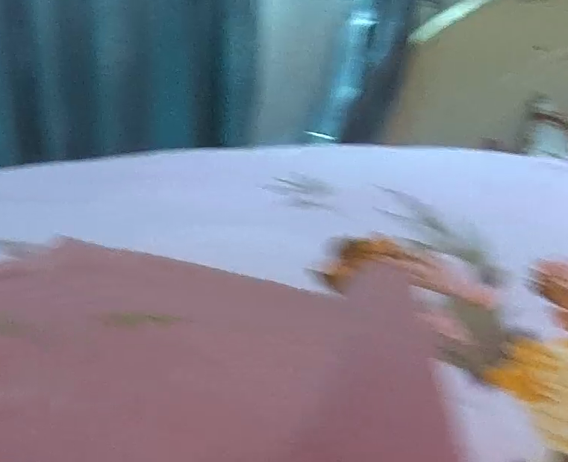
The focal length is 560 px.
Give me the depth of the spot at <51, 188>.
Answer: The camera is 0.449 m from the spot at <51, 188>.
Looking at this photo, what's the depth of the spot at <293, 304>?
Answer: It's 0.322 m away.
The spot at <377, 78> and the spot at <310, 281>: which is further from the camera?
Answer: The spot at <377, 78> sits farther back.
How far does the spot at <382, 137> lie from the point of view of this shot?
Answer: I'd estimate 1.369 m.
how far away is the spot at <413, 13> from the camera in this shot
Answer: The depth is 1.246 m.
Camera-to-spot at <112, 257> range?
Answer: Approximately 0.348 m.
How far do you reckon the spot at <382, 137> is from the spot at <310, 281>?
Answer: It comes to 1.077 m.
